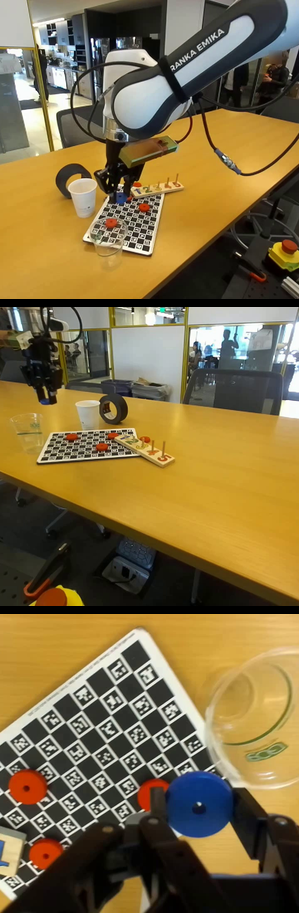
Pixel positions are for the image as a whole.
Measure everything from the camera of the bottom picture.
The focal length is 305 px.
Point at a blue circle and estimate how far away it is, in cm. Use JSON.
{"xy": [196, 783], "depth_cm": 16.1}
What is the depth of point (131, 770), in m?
0.311
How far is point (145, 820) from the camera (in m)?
0.127
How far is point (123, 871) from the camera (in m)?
0.118
